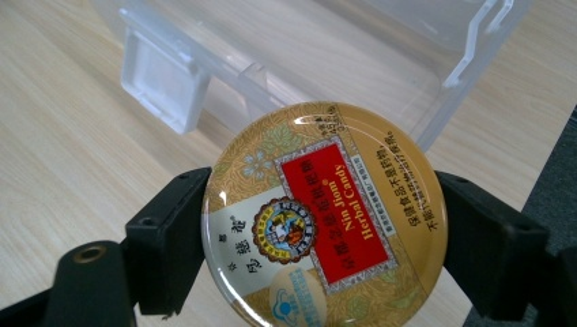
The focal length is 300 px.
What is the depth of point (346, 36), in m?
0.305
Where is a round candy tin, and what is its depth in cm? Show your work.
Pixel: (325, 220)
Edge pixels: (204, 213), (444, 213)
Apparent size = 444 - 204 = 240 px
Physical size ≈ 5.9 cm
Depth = focal length · physical size / apparent size = 300 · 5.9 / 240 = 7.4 cm
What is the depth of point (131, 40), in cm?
19.1
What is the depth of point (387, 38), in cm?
30.4
